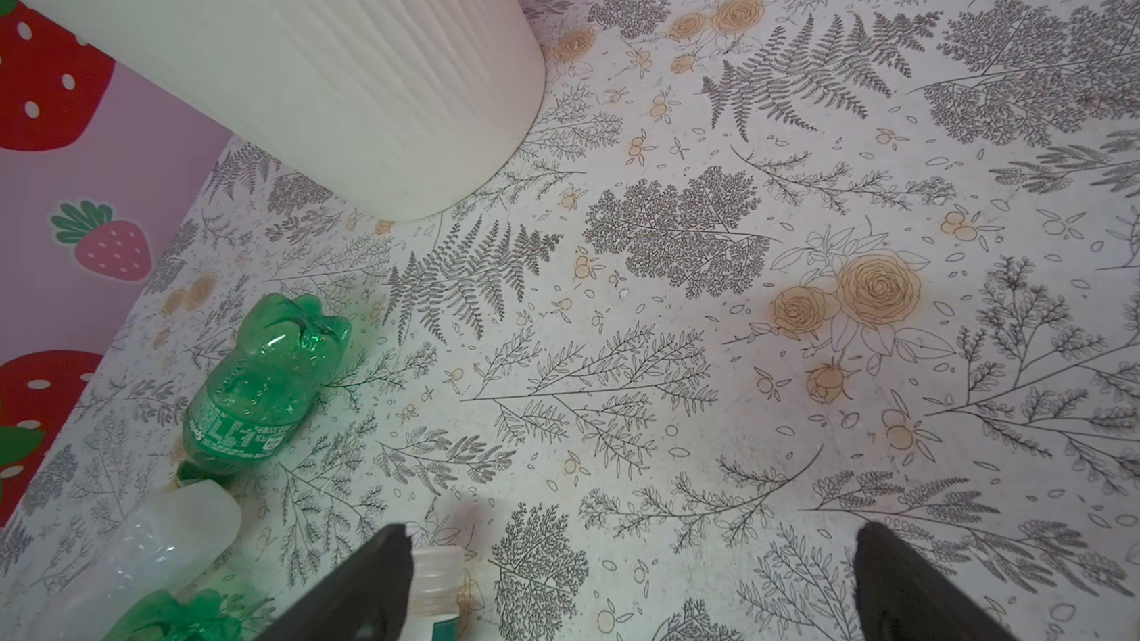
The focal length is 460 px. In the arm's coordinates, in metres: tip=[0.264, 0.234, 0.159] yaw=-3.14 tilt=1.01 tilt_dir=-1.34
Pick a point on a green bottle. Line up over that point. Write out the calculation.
Green bottle: at (251, 406)
Spot straight below the gripper: (735, 554)
Error right in the picture ≈ -0.297 m
Error up in the picture ≈ 0.082 m
Picture right, in the arm's axes = (cos(yaw), sin(yaw)) = (cos(-3.14), sin(-3.14)) = (-1.000, -0.002)
Picture up, in the arm's axes = (-sin(yaw), cos(yaw)) = (0.002, -1.000)
Move = error right × picture right + error up × picture up = -0.297 × (-1.000, -0.002) + 0.082 × (0.002, -1.000) = (0.297, -0.081) m
New position = tip + move = (0.264, 0.234) + (0.297, -0.081) = (0.561, 0.153) m
Distance to move = √(0.297² + (-0.081)²) = 0.308 m
Lined up before moving (within 0.02 m)? 0.308 ≥ 0.02, so no
